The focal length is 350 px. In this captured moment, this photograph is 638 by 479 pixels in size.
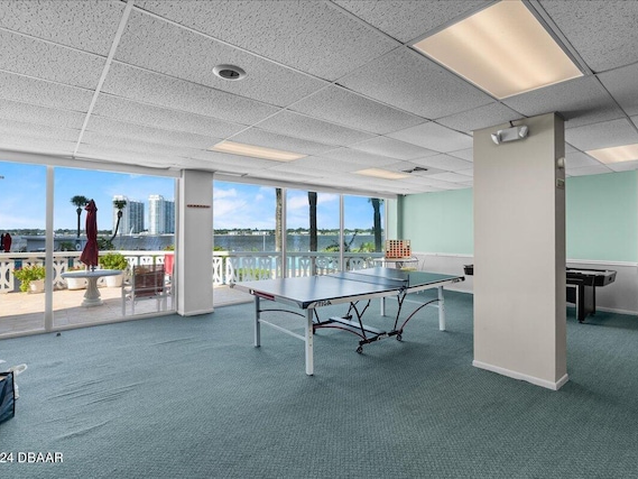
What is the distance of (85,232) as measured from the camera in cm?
602

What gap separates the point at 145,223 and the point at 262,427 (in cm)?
1005

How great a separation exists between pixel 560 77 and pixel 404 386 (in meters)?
2.66

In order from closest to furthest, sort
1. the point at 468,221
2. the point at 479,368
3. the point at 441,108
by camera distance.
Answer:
the point at 441,108, the point at 479,368, the point at 468,221

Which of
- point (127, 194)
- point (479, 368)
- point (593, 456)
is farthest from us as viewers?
point (127, 194)

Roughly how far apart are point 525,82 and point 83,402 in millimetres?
4164

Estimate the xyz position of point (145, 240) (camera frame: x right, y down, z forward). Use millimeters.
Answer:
(-14664, 98, 30192)

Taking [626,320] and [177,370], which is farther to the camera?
[626,320]

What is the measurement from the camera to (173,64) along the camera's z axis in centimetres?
214

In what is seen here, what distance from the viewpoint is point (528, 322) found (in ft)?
10.2

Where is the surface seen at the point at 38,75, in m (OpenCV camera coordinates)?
(-1.80, -1.05, 2.32)

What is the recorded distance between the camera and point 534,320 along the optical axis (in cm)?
306

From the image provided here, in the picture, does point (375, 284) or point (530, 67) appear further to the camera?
point (375, 284)

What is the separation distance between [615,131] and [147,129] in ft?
15.3

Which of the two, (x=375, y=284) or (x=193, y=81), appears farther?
(x=375, y=284)

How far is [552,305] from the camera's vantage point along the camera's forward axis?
294 centimetres

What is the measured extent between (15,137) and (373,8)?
4.14 meters

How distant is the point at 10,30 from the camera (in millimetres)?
1794

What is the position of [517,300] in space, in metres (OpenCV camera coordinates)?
(1.84, 0.56, 3.17)

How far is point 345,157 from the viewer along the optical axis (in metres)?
4.80

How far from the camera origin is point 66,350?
13.7 ft

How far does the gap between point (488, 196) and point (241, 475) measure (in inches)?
120

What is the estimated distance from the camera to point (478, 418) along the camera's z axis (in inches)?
98.6
